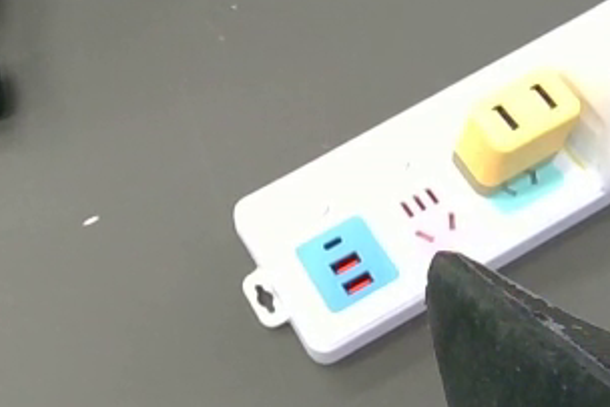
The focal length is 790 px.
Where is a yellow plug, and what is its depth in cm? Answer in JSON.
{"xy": [524, 121], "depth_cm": 30.5}
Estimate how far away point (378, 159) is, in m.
0.35
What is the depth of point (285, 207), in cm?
35.1
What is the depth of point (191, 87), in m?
0.42
